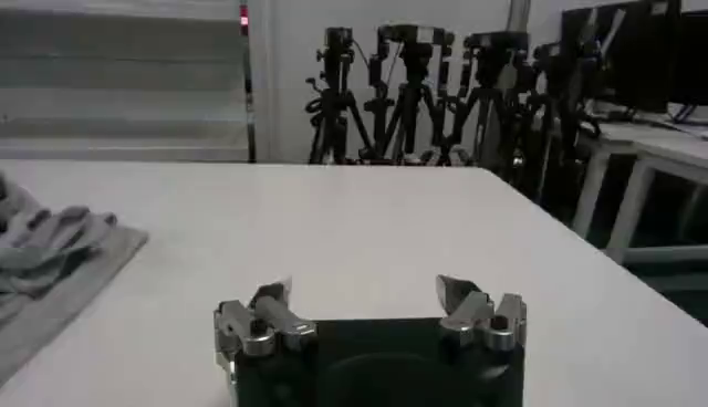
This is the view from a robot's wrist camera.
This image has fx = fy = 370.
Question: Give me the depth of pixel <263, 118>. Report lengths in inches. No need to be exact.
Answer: 55 in

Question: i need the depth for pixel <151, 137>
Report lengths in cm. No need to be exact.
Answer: 110 cm

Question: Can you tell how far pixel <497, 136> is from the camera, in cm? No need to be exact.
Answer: 128 cm

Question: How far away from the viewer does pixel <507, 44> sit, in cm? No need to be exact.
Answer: 115 cm

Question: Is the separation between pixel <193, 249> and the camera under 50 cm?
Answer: Yes

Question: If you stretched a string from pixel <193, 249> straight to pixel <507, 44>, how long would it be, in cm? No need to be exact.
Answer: 115 cm

